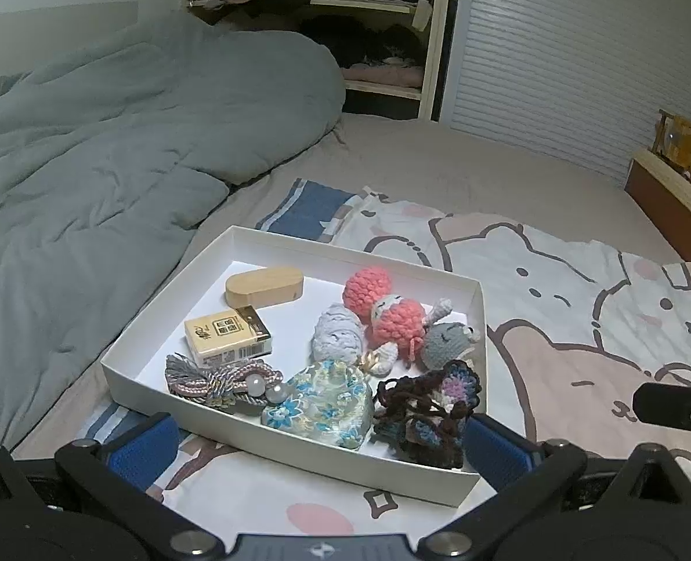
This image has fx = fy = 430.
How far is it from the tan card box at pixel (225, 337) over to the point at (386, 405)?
Approximately 16.0 cm.
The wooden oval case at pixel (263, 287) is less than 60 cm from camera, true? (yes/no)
Yes.
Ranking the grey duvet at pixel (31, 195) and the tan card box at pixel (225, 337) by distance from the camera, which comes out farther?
The grey duvet.
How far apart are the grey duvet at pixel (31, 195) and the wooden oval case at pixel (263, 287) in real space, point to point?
Approximately 35.8 cm.
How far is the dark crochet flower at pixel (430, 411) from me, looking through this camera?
Approximately 31.3 cm.
